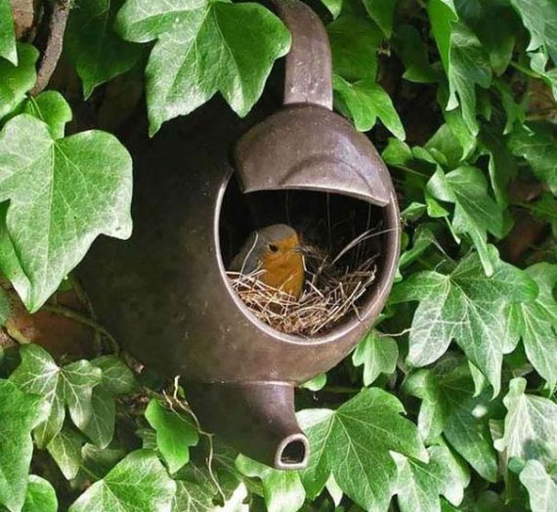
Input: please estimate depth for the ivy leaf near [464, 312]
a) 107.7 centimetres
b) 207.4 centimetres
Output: a
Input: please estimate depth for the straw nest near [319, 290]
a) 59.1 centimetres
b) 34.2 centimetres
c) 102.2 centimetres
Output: c
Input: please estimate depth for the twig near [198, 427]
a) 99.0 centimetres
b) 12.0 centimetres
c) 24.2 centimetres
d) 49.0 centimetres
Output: a
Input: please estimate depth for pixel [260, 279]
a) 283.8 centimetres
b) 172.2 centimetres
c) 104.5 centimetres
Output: c
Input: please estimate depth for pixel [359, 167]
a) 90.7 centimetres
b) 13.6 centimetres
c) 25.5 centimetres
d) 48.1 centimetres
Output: a
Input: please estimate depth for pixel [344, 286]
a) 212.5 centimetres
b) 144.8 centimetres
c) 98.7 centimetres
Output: c
